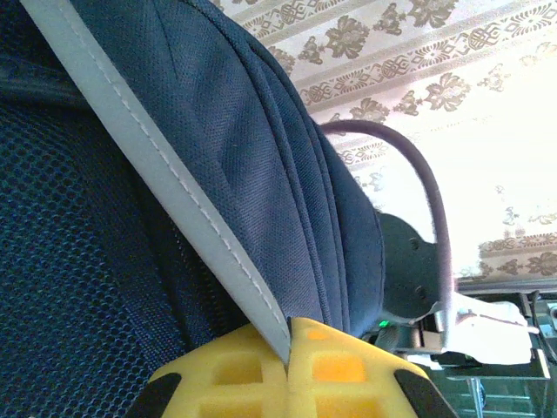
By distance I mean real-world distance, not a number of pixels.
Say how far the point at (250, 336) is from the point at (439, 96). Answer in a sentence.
The actual distance between the point at (250, 336) and the point at (439, 96) is close to 62.0 cm.
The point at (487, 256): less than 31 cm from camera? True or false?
false
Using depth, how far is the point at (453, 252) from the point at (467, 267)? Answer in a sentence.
The segment joining the point at (453, 252) and the point at (467, 267) has a length of 5.5 cm.
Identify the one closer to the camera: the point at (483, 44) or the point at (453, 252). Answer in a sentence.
Between the point at (483, 44) and the point at (453, 252), the one that comes first in depth is the point at (483, 44).
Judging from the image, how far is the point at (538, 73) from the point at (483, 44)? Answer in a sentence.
The distance of the point at (538, 73) from the point at (483, 44) is about 9.9 cm.
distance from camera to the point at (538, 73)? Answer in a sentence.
Along the camera's viewing axis, the point at (538, 73) is 52.9 cm out.
